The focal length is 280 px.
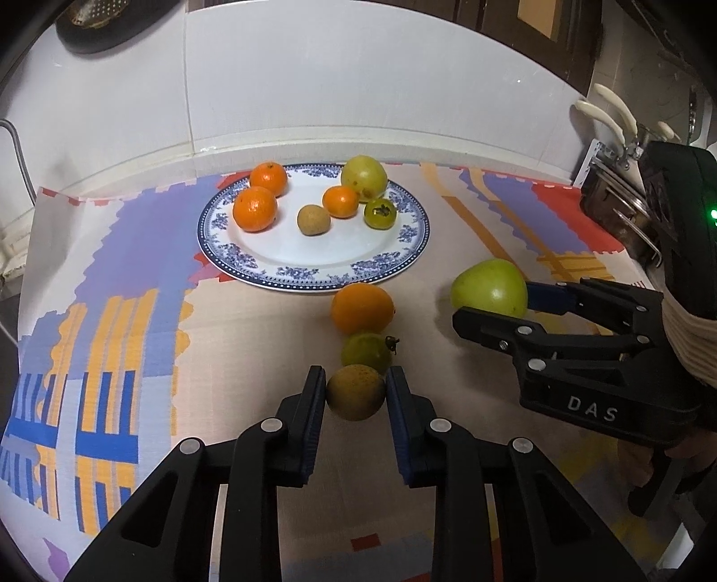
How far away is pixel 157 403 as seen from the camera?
126 millimetres

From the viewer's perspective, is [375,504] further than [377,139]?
No

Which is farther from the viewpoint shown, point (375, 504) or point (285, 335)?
point (285, 335)

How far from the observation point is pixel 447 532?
39mm

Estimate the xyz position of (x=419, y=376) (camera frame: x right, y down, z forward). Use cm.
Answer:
(3.9, 4.4, 15.9)

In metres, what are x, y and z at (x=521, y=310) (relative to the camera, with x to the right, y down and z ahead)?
(0.098, 0.004, 0.141)

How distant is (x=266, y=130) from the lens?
0.284m

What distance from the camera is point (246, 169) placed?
0.303 meters

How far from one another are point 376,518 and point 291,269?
167 mm

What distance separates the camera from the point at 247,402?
0.451 feet

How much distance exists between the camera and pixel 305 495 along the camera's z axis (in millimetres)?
109

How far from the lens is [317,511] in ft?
0.343

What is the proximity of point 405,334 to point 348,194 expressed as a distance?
0.140 meters

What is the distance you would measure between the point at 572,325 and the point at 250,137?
0.419 meters

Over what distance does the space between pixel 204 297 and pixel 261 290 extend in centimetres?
4.5

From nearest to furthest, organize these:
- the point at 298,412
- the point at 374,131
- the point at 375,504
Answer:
1. the point at 298,412
2. the point at 375,504
3. the point at 374,131

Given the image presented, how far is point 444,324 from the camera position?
187 mm

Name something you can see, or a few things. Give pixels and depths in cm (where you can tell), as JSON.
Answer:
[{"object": "yellow-green apple", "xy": [364, 178], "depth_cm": 25.0}, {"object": "dish rack", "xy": [623, 215]}, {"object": "small brown round fruit", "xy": [355, 392], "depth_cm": 10.9}, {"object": "colourful cloth", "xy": [135, 278], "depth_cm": 18.6}, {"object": "green tomato", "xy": [365, 353], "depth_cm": 14.0}, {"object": "green apple", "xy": [490, 288], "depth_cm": 13.9}]
